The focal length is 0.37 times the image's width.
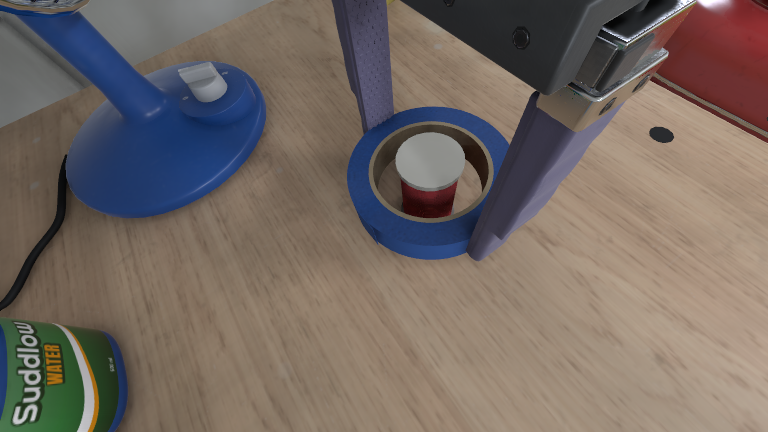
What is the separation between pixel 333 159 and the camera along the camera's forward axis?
0.287 metres

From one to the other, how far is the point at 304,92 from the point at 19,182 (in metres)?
0.319

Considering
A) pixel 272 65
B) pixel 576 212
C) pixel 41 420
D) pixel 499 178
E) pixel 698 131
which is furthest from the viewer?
pixel 272 65

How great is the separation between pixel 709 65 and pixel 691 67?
0.019 m

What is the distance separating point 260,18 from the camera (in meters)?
0.417

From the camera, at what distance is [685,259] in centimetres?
21.2

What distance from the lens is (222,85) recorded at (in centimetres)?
28.9

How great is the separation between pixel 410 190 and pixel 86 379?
0.235 meters

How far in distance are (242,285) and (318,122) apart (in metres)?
0.177

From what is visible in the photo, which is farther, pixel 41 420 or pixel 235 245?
pixel 235 245

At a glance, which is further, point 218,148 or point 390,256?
point 218,148

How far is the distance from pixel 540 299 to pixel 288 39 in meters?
0.412

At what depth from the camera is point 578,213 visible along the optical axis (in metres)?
0.236

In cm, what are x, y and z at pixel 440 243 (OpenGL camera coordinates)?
(3.3, -1.6, -17.3)

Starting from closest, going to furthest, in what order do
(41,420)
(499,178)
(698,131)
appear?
(499,178), (41,420), (698,131)

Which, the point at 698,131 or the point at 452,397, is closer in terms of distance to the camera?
the point at 452,397

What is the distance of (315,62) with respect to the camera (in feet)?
1.177

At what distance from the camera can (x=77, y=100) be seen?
37.5 centimetres

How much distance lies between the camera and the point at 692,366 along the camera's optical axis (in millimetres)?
183

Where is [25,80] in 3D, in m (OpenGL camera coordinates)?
(-0.612, 0.231, -0.508)

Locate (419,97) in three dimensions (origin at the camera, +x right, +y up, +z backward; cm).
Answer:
(3.7, 12.5, -31.3)

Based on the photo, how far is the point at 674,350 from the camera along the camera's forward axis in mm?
188
